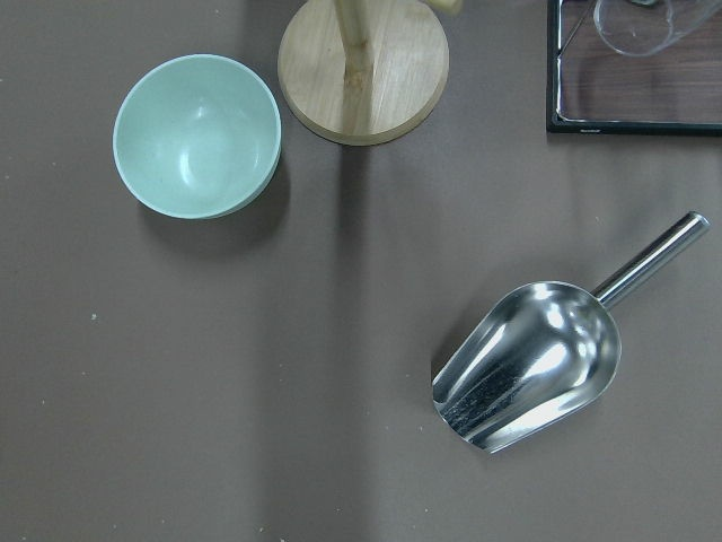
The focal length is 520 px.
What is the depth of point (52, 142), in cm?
47.8
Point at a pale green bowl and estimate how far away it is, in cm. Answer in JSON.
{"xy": [196, 134], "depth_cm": 45.7}
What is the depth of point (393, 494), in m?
0.417
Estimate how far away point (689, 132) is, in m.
0.431
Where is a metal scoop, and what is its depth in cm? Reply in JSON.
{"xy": [539, 356], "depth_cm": 40.2}
